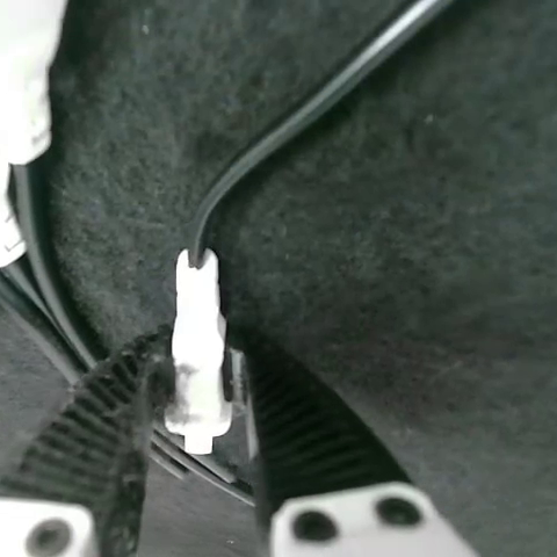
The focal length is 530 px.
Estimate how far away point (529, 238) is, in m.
0.085
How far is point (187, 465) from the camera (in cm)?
16.6
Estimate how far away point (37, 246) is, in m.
0.112
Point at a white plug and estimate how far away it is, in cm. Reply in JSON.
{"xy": [197, 337], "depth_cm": 11.0}
